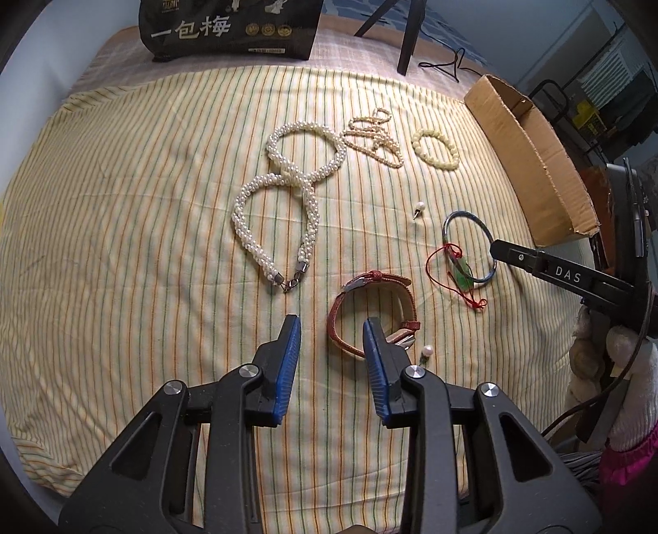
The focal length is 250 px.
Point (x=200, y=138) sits 0.182 meters from the camera.
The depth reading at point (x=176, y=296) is 0.146 meters.
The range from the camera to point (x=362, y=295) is 0.176 meters.
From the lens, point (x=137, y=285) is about 0.139 meters away.
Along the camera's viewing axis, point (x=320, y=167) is 0.199 meters out.
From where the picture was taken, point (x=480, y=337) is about 0.186 meters away.
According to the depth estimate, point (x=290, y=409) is 0.143 meters from the camera.
